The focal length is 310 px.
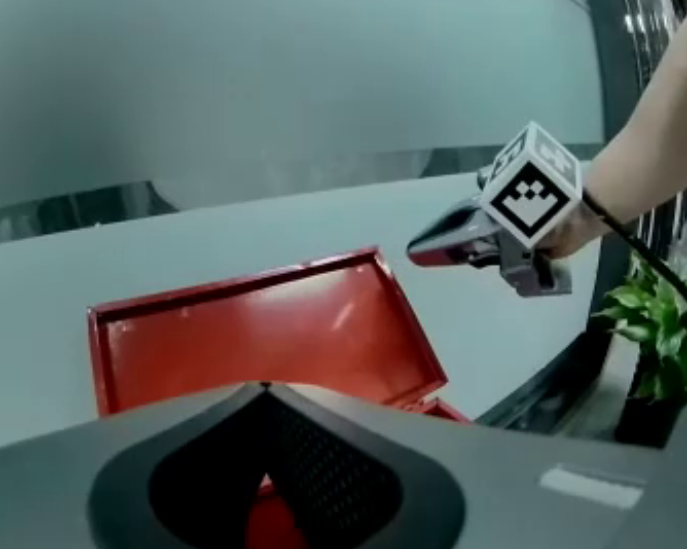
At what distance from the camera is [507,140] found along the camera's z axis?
21.68 inches

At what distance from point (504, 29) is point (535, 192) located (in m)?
0.485

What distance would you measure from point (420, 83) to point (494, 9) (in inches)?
10.93

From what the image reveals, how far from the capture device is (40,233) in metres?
0.226

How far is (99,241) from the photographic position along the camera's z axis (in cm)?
26.4

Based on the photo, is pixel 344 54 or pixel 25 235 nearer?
pixel 25 235

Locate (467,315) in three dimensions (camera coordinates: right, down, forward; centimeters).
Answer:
(24.1, 8.1, 61.3)

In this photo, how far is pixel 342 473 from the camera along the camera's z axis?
0.240 feet

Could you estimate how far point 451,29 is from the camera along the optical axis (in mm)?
417

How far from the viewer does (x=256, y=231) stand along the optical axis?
0.358 meters

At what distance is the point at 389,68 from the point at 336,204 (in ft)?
0.676

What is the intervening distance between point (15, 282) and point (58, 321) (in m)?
0.068

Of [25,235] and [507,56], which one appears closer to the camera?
[25,235]

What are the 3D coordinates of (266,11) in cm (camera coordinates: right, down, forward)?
(-7.3, -30.2, 27.4)

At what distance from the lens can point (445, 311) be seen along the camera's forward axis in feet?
1.897

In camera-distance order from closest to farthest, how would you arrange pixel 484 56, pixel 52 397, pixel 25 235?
pixel 25 235 → pixel 52 397 → pixel 484 56

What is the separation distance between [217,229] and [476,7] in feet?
1.896

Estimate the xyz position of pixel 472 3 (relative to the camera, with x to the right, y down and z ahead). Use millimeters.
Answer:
(254, -452, 424)

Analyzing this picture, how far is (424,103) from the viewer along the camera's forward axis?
0.428m

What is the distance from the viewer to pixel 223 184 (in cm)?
31.8

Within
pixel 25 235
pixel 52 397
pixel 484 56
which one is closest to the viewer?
pixel 25 235

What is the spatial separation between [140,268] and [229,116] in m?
0.201

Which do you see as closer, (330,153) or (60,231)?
(60,231)
